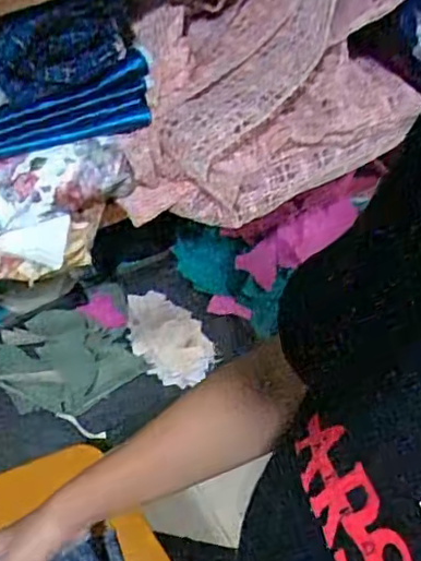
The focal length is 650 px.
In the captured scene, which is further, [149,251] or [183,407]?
[149,251]

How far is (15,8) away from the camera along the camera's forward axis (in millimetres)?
515

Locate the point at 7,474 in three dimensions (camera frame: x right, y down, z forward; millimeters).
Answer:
(-217, 205, 648)

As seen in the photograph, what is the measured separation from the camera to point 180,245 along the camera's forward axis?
3.114 ft

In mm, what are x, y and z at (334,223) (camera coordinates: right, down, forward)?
(172, -74, 973)

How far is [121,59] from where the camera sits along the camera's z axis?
0.617 m

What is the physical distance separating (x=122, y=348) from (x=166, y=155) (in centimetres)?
29.6

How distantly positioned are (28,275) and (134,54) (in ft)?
0.735

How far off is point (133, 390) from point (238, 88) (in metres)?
0.373

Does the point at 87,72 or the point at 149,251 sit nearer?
the point at 87,72

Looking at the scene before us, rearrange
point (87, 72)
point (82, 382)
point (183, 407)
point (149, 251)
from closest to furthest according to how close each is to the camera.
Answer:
point (183, 407) → point (87, 72) → point (82, 382) → point (149, 251)

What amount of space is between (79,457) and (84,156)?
30.6 cm

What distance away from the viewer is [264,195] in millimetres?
689

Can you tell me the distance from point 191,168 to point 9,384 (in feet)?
1.213

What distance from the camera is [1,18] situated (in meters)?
0.518

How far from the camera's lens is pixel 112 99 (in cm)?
62.0

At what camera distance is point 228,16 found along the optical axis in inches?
26.61

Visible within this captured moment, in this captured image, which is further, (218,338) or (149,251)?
(149,251)

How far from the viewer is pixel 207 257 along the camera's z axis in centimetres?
94.6

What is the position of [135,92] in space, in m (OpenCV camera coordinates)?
(-0.072, -0.167, 0.632)

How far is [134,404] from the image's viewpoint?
806 mm

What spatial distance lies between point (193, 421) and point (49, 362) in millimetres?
395

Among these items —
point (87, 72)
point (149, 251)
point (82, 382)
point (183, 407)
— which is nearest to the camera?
point (183, 407)
